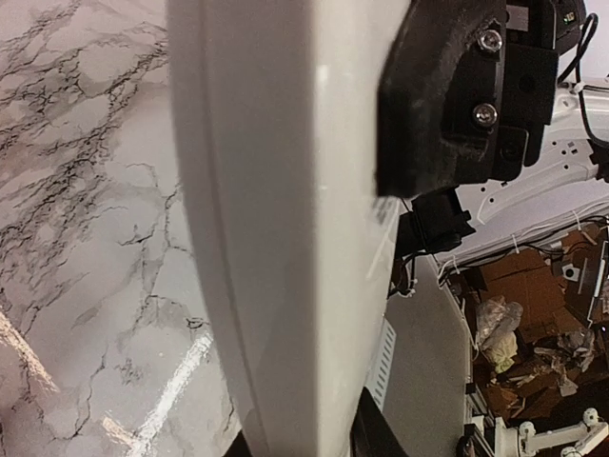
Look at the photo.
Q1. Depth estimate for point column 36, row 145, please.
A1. 0.150 metres.

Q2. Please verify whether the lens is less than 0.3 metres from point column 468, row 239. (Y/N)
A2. N.

